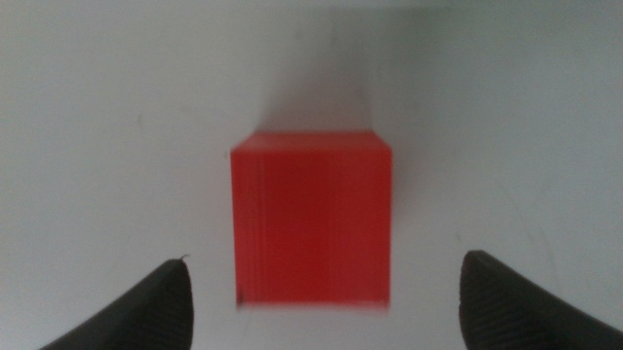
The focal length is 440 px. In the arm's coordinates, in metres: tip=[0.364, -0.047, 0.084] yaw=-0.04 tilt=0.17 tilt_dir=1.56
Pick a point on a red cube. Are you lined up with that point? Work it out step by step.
Red cube: pixel (312, 176)
Spot straight below the gripper: (327, 247)
Offset right in the picture ≈ -0.003 m
Offset up in the picture ≈ 0.025 m
Picture right, in the arm's axes = (cos(yaw), sin(yaw)) = (cos(-0.04), sin(-0.04)) = (0.999, -0.040)
Picture up, in the arm's axes = (-sin(yaw), cos(yaw)) = (0.040, 0.999)
Move = offset right × picture right + offset up × picture up = -0.003 × (0.999, -0.040) + 0.025 × (0.040, 0.999) = (-0.002, 0.025) m
Goal = tip + move = (0.364, -0.047) + (-0.002, 0.025) = (0.362, -0.022) m
Length of the move = √((-0.002)² + 0.025²) = 0.025 m
Lined up (within 0.02 m)? 0.025 ≥ 0.02, so no
